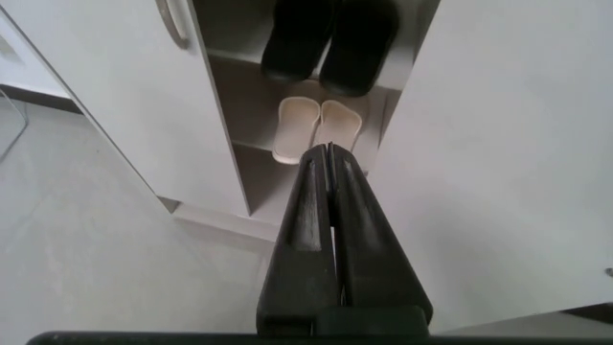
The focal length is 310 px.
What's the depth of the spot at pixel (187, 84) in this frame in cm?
about 46.6 cm
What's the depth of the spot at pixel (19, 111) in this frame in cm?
about 120.0 cm
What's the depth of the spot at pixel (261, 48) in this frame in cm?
about 49.7 cm
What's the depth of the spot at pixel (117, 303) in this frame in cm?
about 90.6 cm
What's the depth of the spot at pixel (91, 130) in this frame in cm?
about 116.3 cm
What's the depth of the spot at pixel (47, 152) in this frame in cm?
about 112.3 cm
